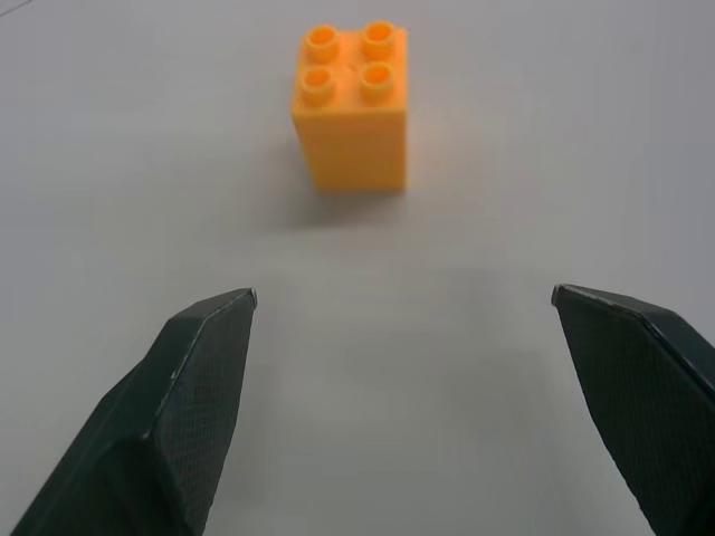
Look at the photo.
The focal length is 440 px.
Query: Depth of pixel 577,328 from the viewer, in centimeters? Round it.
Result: Depth: 9 centimeters.
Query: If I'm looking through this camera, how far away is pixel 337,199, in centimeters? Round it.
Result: It's 13 centimeters away.
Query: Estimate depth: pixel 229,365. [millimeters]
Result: Approximately 81 millimeters.
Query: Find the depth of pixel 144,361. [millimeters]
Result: Pixel 144,361 sits about 65 millimeters away.
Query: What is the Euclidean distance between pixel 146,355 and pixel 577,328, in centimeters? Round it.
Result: About 8 centimeters apart.
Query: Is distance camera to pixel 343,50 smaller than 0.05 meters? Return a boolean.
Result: false
